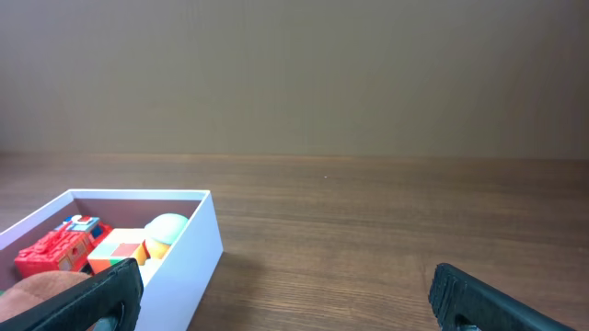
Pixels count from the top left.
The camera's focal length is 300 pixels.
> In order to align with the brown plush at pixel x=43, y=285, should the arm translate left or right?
left
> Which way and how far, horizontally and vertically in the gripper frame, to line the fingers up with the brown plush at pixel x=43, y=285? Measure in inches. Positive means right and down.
(-7.7, 4.4)
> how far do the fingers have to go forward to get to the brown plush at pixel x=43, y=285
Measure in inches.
3.9
